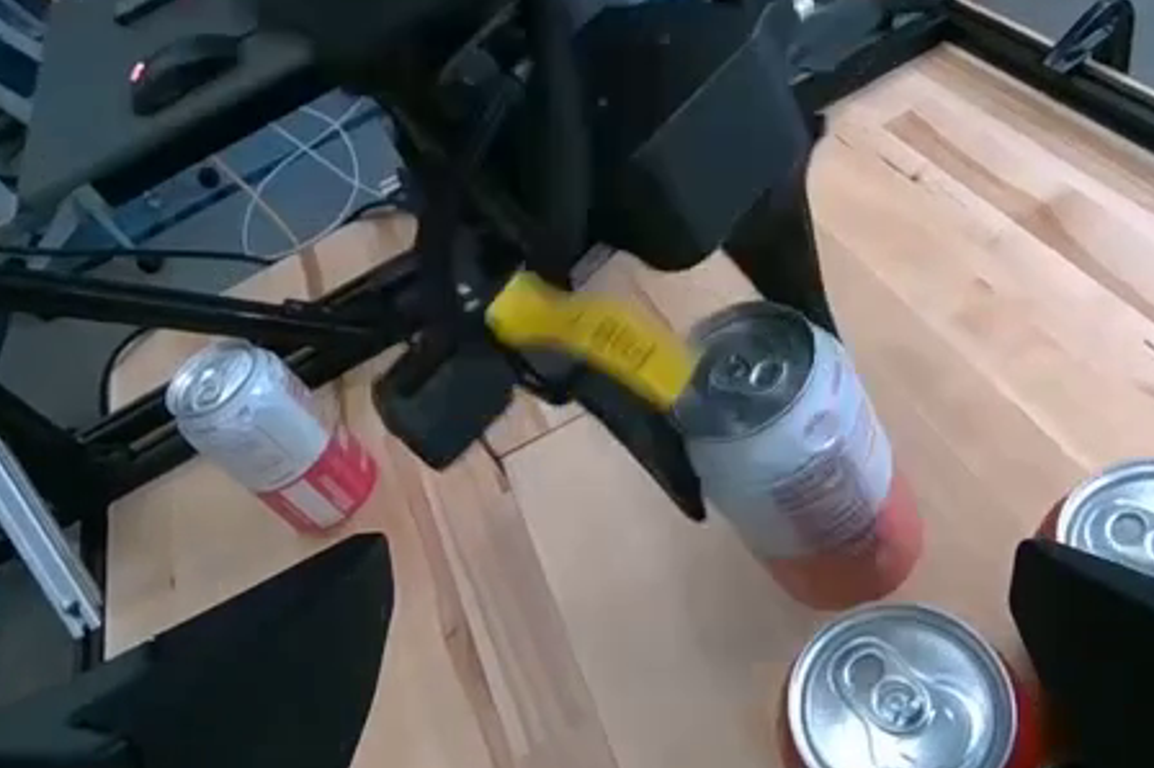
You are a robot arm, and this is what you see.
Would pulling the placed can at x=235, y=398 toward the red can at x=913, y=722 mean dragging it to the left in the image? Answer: No
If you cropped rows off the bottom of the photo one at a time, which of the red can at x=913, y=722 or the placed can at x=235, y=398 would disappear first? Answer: The red can
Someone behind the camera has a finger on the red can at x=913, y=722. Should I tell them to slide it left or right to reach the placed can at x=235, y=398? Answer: Left
